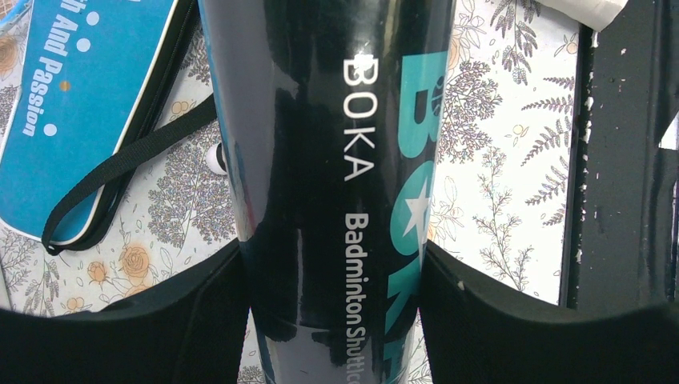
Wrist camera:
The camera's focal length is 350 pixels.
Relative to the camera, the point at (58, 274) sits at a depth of 31.3 centimeters.
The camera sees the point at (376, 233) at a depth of 8.6 centimeters.
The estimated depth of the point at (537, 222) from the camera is 25.6 centimeters.
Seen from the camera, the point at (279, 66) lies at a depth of 6.6 centimeters.
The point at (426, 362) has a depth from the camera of 26.3 centimeters.
